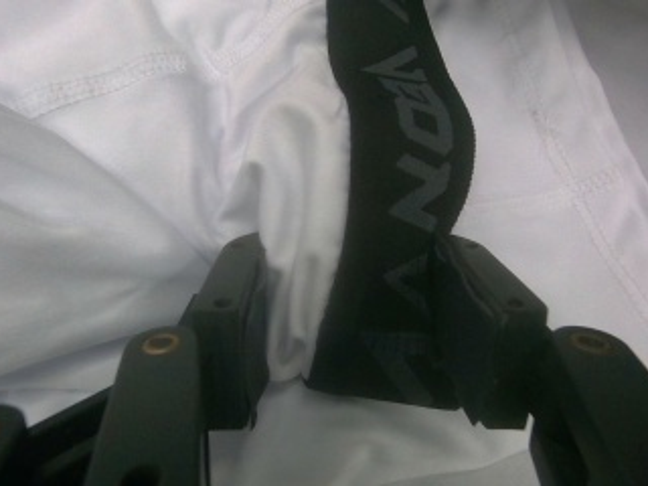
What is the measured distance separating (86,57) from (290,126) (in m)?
0.067

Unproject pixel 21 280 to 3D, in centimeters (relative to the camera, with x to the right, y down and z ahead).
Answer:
(-6.2, 0.8, 8.7)

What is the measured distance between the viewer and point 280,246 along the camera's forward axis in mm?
92

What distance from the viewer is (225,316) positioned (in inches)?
2.69

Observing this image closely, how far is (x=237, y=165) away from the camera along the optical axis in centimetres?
10.2

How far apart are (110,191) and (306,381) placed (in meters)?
0.062

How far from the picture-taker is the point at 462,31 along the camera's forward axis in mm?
164

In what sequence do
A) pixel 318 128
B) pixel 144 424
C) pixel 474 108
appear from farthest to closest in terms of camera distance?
pixel 474 108 > pixel 318 128 > pixel 144 424

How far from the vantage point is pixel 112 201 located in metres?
0.097

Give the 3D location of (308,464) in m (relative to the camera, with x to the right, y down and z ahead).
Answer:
(-0.004, 0.054, 0.107)

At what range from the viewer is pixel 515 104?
156 millimetres

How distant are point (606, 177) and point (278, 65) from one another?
0.384ft

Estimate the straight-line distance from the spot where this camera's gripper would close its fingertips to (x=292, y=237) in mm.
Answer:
26

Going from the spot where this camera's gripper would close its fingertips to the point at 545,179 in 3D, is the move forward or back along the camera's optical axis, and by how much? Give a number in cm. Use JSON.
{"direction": "forward", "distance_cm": 3.3}

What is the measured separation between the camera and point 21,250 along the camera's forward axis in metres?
0.088

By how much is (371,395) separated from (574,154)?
114 mm

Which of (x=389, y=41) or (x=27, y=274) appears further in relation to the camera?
(x=389, y=41)

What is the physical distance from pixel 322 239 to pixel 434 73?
59mm

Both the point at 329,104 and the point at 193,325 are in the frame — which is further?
the point at 329,104

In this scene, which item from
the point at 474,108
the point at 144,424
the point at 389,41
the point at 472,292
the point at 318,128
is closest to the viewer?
the point at 144,424

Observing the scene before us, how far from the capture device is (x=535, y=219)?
0.463ft

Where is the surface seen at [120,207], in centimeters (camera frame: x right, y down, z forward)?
(-4.6, -0.8, 9.7)

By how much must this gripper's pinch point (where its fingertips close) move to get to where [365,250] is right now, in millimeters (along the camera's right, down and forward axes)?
(3, -6, -23)

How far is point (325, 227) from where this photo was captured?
0.092 metres

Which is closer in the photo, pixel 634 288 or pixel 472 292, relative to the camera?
pixel 472 292

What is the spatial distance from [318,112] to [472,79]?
8.1cm

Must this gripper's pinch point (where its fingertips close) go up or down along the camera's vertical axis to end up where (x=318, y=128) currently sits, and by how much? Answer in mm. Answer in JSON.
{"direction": "up", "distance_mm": 33}
